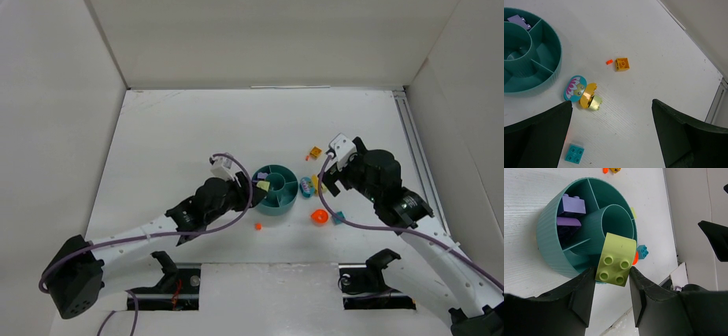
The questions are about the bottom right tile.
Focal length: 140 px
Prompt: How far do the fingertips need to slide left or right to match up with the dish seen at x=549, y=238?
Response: Left: 70 mm

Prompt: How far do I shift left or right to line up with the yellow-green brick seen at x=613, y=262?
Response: Right: 3 mm

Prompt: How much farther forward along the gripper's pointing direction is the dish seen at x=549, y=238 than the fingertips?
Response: Roughly 30 mm

